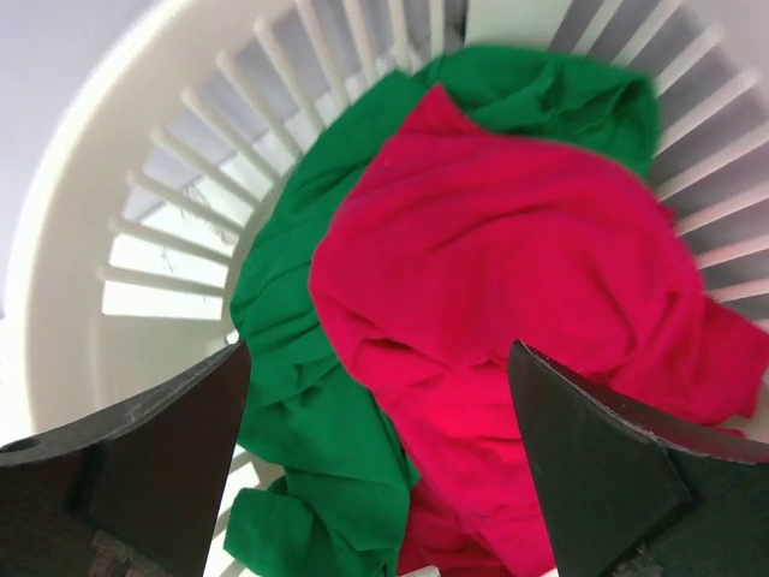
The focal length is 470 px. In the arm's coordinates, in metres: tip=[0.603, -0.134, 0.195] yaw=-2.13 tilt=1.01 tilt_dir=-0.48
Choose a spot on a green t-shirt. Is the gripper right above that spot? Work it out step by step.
Green t-shirt: pixel (294, 362)
Spot straight below the gripper: (400, 355)
Error right in the image ~ -0.058 m
Error up in the image ~ -0.004 m
Image right, in the arm's axes = (cos(yaw), sin(yaw)) = (cos(-2.13), sin(-2.13)) = (-0.531, -0.848)
Image up, in the arm's axes = (-sin(yaw), cos(yaw)) = (0.848, -0.531)
Move = error right * image right + error up * image up = -0.058 * (-0.531, -0.848) + (-0.004) * (0.848, -0.531) = (0.027, 0.051) m
Target = tip + move = (0.603, -0.134) + (0.027, 0.051) = (0.630, -0.083) m
Length of the move = sqrt(0.027**2 + 0.051**2) = 0.058 m
Lined up (within 0.02 m)? 0.058 >= 0.02, so no
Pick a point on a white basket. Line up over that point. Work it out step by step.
White basket: pixel (73, 239)
Spot straight below the gripper: (400, 355)
Error right in the image ~ -0.124 m
Error up in the image ~ 0.045 m
Image right, in the arm's axes = (cos(yaw), sin(yaw)) = (cos(-2.13), sin(-2.13)) = (-0.531, -0.848)
Image up, in the arm's axes = (-sin(yaw), cos(yaw)) = (0.848, -0.531)
Move = error right * image right + error up * image up = -0.124 * (-0.531, -0.848) + 0.045 * (0.848, -0.531) = (0.104, 0.081) m
Target = tip + move = (0.603, -0.134) + (0.104, 0.081) = (0.707, -0.053) m
Length of the move = sqrt(0.104**2 + 0.081**2) = 0.132 m
Lined up already (within 0.02 m)? 0.132 >= 0.02, so no
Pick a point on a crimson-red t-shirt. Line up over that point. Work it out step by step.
Crimson-red t-shirt: pixel (517, 325)
Spot straight below the gripper: (400, 355)
Error right in the image ~ 0.056 m
Error up in the image ~ 0.013 m
Image right, in the arm's axes = (cos(yaw), sin(yaw)) = (cos(-2.13), sin(-2.13)) = (-0.531, -0.848)
Image up, in the arm's axes = (-sin(yaw), cos(yaw)) = (0.848, -0.531)
Move = error right * image right + error up * image up = 0.056 * (-0.531, -0.848) + 0.013 * (0.848, -0.531) = (-0.019, -0.054) m
Target = tip + move = (0.603, -0.134) + (-0.019, -0.054) = (0.584, -0.188) m
Length of the move = sqrt((-0.019)**2 + (-0.054)**2) = 0.057 m
Lined up already (within 0.02 m)? 0.057 >= 0.02, so no
